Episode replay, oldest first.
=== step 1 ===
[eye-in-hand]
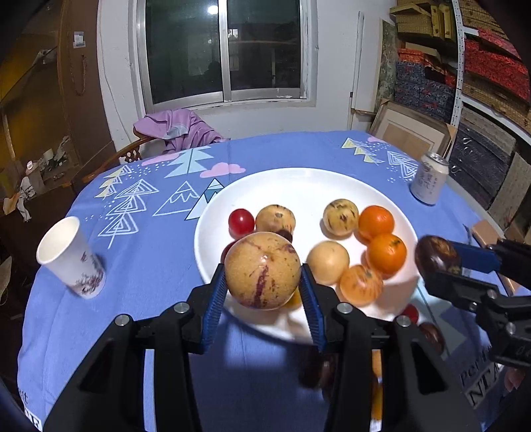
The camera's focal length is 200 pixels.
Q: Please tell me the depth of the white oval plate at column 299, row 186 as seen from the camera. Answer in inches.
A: 11.9 inches
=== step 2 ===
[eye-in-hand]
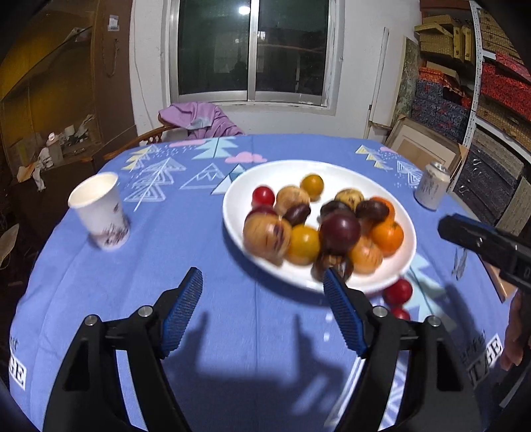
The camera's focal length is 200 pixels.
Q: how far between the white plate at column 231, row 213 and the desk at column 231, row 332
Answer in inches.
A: 5.1 inches
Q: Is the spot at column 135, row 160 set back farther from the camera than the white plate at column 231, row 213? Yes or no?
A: Yes
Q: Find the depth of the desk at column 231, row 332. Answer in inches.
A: 6.2 inches
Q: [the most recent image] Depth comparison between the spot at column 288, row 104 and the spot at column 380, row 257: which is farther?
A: The spot at column 288, row 104
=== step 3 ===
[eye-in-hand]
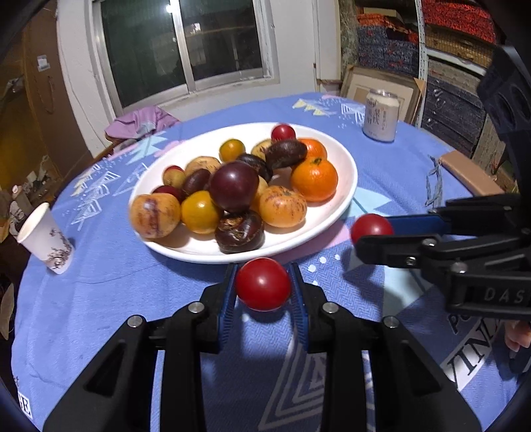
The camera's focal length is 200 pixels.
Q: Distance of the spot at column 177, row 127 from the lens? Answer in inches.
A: 17.7 inches
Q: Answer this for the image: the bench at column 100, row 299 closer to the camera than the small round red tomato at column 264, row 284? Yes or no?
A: No
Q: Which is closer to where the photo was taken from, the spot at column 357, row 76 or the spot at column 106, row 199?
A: The spot at column 106, row 199
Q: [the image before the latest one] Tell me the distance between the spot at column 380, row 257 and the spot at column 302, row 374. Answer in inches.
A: 5.4 inches
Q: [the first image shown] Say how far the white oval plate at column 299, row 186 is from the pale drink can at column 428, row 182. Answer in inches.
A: 9.6 inches
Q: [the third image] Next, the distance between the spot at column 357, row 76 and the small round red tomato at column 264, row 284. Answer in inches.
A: 60.6 inches
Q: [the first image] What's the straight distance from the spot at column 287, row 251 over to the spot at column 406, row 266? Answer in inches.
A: 6.4 inches
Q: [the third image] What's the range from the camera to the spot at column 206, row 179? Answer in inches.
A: 7.4 inches
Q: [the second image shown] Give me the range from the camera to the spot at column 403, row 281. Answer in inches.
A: 6.6 inches
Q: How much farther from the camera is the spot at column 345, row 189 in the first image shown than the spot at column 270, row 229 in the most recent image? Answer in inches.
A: 4.4 inches
